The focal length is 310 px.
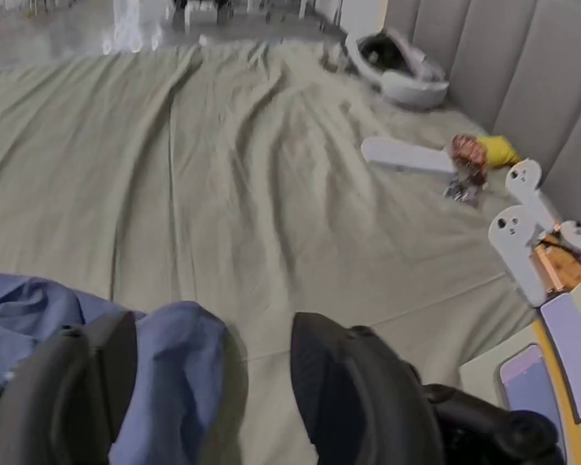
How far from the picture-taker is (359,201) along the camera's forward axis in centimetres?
36.0

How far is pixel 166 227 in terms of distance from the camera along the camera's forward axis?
287mm

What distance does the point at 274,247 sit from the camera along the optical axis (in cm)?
29.8

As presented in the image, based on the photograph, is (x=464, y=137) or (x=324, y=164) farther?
(x=464, y=137)

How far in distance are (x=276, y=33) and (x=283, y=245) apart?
2.708 meters

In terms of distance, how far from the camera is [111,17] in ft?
8.050

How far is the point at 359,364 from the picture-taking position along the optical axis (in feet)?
0.267

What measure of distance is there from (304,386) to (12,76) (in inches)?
31.94

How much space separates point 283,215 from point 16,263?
0.909 feet

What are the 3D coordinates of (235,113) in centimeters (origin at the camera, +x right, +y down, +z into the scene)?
(-7.7, -17.6, 43.6)

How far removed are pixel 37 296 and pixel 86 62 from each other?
0.579 meters

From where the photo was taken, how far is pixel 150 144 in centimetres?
36.0

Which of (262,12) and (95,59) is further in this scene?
(262,12)

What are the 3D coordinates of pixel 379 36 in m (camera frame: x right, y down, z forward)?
(0.224, -0.423, 0.602)

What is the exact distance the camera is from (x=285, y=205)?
1.101 ft

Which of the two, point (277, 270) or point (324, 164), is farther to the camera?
point (324, 164)

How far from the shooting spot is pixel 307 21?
280.2 centimetres

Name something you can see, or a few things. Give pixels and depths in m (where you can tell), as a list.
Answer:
- shirt [171, 382]: 0.181 m
- grey padded headboard [540, 108]
